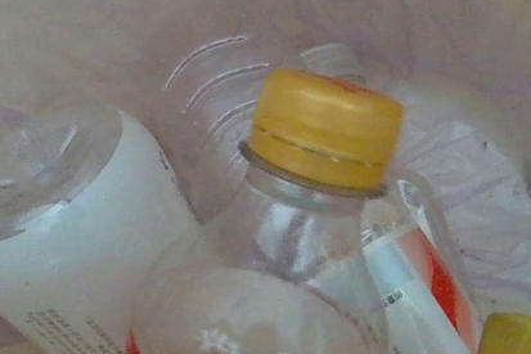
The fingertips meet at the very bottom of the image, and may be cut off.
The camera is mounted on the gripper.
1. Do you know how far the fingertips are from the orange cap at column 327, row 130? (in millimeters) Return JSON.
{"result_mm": 45}
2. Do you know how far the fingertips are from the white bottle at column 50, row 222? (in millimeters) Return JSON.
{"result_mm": 60}
